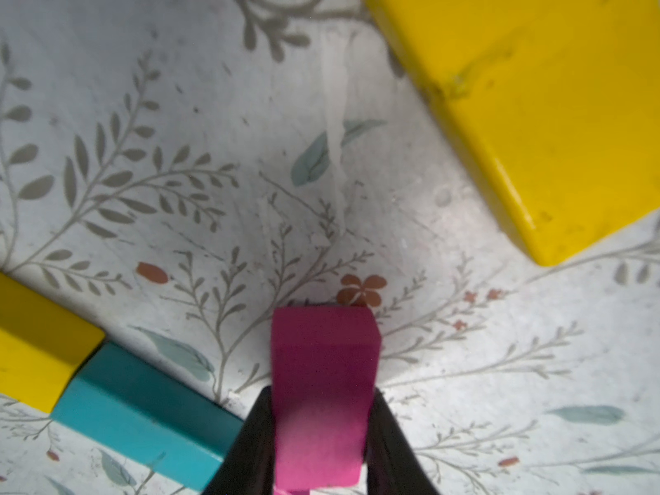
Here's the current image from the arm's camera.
Q1. Is it the spot at [389, 375] or the spot at [589, 53] that's farther from the camera?
A1. The spot at [389, 375].

Q2. Is distance camera to the spot at [522, 456] smaller than 200 mm?
A2. Yes.

Q3. Need depth of the spot at [108, 43] from the camera. [millimetres] A rough figure will do.
A3. 57 mm.

Q4. From where this photo was taken, how far away is the spot at [582, 302] (millimetres)? A rough figure will do.
A4. 81 mm.

Q5. Say the depth of the spot at [395, 227]. [millimetres] A rough figure will do.
A5. 73 mm.

Q6. depth of the spot at [48, 293]
[millimetres] A rough figure will do.
A6. 88 mm.

